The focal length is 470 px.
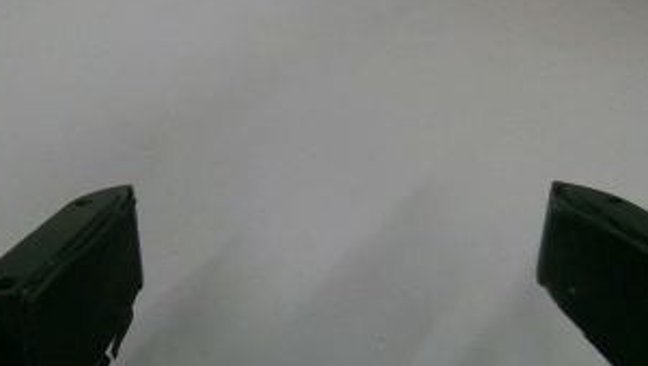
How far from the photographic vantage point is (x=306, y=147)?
0.475 ft

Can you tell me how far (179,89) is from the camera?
152 mm

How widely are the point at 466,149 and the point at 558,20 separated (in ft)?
0.26

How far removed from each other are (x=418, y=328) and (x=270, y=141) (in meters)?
0.07

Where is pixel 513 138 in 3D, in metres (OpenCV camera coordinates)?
(0.060, -0.014, 0.153)

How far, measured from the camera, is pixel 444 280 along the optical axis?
12.6 cm

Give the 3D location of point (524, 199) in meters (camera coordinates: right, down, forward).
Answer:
(0.059, 0.005, 0.142)

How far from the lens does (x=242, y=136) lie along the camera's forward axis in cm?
14.5

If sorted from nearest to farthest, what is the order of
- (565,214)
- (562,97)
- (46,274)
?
(46,274) → (565,214) → (562,97)

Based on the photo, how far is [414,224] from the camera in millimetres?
134

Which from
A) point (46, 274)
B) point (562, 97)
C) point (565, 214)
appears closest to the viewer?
point (46, 274)

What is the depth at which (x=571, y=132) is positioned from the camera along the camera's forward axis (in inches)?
6.18

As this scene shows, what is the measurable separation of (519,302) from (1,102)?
0.548 feet

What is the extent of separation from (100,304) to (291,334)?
0.174 feet

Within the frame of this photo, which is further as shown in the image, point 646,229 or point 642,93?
point 642,93

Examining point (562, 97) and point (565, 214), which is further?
point (562, 97)

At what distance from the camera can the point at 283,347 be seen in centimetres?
11.3

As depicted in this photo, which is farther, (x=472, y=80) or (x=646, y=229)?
(x=472, y=80)

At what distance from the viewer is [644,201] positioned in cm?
14.5

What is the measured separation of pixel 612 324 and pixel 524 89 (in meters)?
0.10

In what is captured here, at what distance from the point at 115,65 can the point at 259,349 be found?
10.8cm

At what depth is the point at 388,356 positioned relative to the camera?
11.5cm

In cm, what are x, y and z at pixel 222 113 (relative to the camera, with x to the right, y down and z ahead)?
(-3.3, -2.3, 14.9)
